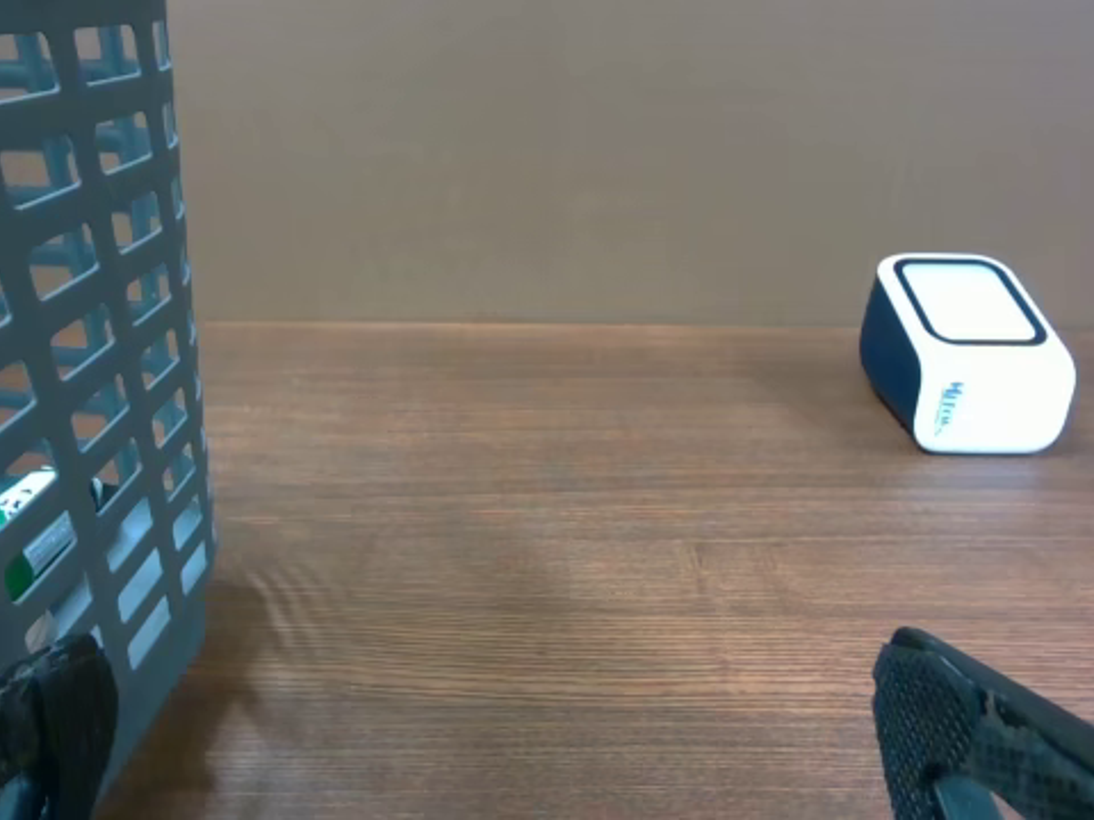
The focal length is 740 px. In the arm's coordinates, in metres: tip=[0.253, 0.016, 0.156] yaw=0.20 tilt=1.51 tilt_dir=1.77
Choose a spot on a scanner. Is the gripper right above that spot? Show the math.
Scanner: pixel (972, 354)
Going straight down, the gripper lands: below the image
Offset right in the image ≈ 0.272 m
Offset up in the image ≈ 0.322 m
Image right, in the arm's axes = (cos(yaw), sin(yaw)) = (cos(0.20), sin(0.20)) = (0.980, 0.199)
Image up, in the arm's axes = (-sin(yaw), cos(yaw)) = (-0.199, 0.980)
Move = offset right × image right + offset up × image up = 0.272 × (0.980, 0.199) + 0.322 × (-0.199, 0.980) = (0.202, 0.370) m
Target = tip + move = (0.253, 0.016) + (0.202, 0.370) = (0.455, 0.386) m
Length of the move = √(0.202² + 0.370²) = 0.422 m
Lined up (within 0.02 m)? 0.422 ≥ 0.02, so no
